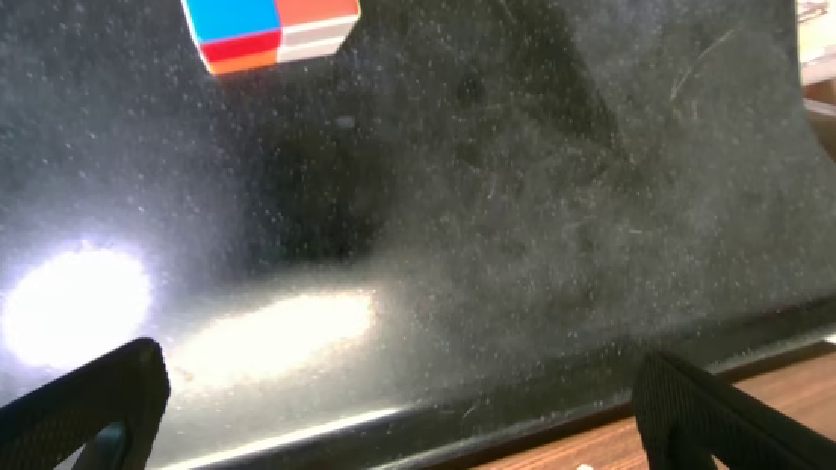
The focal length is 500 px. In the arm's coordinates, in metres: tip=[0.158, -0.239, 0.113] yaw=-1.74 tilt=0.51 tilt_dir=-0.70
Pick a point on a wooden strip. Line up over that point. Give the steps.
Wooden strip: at (814, 380)
Where the gripper would land: (333, 263)
Error right in the image ~ 0.247 m
Error up in the image ~ -0.063 m
Image right, in the arm's axes = (cos(yaw), sin(yaw)) = (cos(-1.74), sin(-1.74)) = (-0.168, -0.986)
Image up, in the arm's axes = (-sin(yaw), cos(yaw)) = (0.986, -0.168)
Move = error right * image right + error up * image up = 0.247 * (-0.168, -0.986) + (-0.063) * (0.986, -0.168) = (-0.104, -0.233) m
Goal = tip + move = (0.158, -0.239) + (-0.104, -0.233) = (0.054, -0.472) m
Distance to move = sqrt((-0.104)**2 + (-0.233)**2) = 0.255 m
Lined up before moving (within 0.02 m)? 0.255 >= 0.02, so no
